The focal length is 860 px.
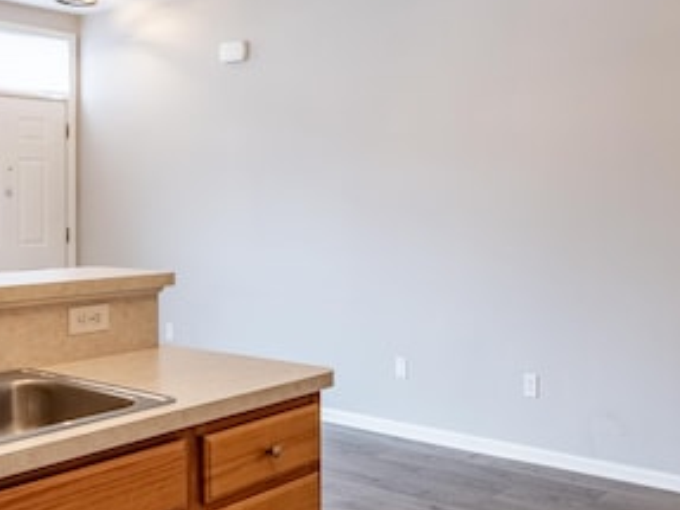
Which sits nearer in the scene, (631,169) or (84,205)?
(631,169)

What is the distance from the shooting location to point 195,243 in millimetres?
5808

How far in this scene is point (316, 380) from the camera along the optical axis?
2.05 m

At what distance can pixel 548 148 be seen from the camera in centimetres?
415

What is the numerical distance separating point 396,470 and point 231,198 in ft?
7.25

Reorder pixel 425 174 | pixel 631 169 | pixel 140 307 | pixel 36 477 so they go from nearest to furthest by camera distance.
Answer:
pixel 36 477 < pixel 140 307 < pixel 631 169 < pixel 425 174

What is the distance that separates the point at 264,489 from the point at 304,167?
135 inches

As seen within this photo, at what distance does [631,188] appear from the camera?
12.8 feet

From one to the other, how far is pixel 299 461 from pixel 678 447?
7.99 ft

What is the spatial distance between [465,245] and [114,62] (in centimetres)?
319

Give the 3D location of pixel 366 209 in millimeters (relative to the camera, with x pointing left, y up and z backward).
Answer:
(-156, 255, -4881)

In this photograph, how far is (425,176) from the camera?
4619 mm

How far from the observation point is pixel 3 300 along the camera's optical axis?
209 centimetres

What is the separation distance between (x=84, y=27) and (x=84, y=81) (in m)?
0.40

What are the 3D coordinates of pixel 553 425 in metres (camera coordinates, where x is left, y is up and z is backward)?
(-1.05, -0.84, -4.16)

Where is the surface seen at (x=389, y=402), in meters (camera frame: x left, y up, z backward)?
(-0.29, -0.82, -4.84)

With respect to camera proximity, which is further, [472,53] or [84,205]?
[84,205]

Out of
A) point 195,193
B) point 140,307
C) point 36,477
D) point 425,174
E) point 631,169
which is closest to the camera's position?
point 36,477

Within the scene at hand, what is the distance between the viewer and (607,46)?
393 cm

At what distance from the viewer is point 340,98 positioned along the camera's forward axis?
4.98 metres

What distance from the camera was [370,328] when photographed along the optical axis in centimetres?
490

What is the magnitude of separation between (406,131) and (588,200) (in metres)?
1.14

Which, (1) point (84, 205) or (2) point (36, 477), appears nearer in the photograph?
(2) point (36, 477)
